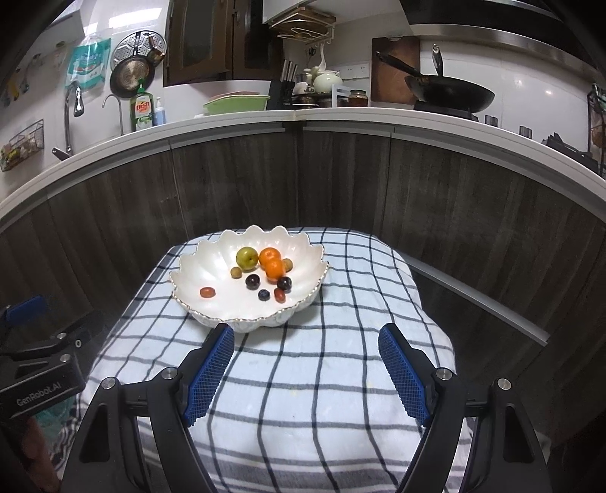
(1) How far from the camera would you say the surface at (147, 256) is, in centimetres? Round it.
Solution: 59
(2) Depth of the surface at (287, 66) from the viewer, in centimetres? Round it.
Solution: 91
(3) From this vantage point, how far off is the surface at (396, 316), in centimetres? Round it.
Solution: 36
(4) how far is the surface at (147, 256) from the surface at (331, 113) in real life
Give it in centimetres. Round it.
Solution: 69
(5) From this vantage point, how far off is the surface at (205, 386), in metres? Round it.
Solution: 0.07
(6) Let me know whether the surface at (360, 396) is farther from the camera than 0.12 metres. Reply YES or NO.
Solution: YES
